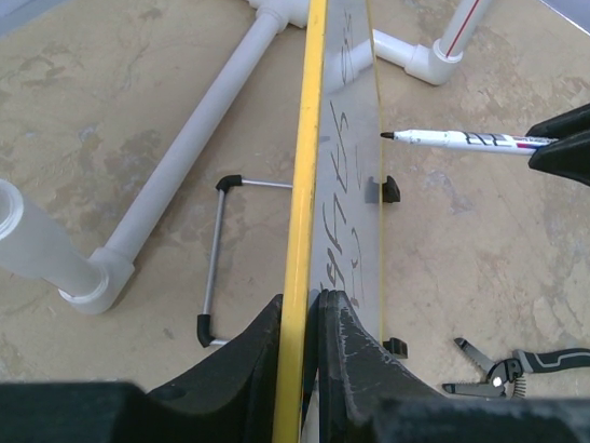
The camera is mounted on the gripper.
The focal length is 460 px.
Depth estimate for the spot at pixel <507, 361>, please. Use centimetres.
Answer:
39.3 cm
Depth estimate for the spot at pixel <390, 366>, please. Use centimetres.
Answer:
8.5 cm
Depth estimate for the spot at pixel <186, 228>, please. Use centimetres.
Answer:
41.9 cm
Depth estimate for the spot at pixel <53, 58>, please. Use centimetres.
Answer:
47.6 cm
